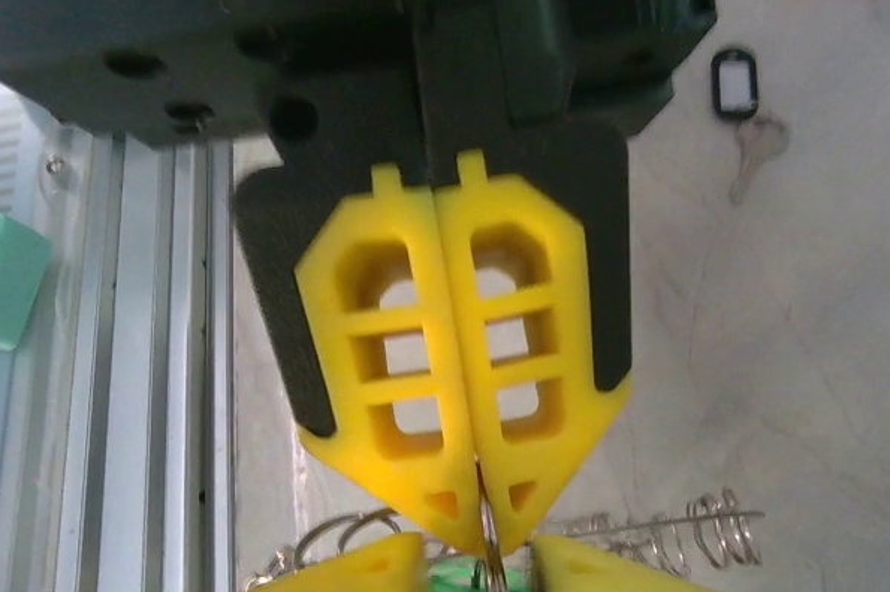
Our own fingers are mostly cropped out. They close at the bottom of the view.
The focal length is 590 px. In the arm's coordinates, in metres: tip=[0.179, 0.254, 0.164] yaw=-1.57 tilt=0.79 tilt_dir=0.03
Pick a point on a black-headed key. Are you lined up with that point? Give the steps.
Black-headed key: pixel (745, 126)
Where the gripper would land if lowered vertically: (478, 565)
Offset right in the image ≈ 0.132 m
Offset up in the image ≈ 0.201 m
Image right, in the arm's axes = (cos(yaw), sin(yaw)) = (cos(-1.57), sin(-1.57)) = (0.001, -1.000)
Image up, in the arm's axes = (-sin(yaw), cos(yaw)) = (1.000, 0.001)
Move = offset right × image right + offset up × image up = 0.132 × (0.001, -1.000) + 0.201 × (1.000, 0.001) = (0.201, -0.132) m
Goal = tip + move = (0.179, 0.254) + (0.201, -0.132) = (0.380, 0.122) m
Length of the move = √(0.201² + (-0.132)²) = 0.240 m
Lined up (within 0.02 m)? 0.240 ≥ 0.02, so no
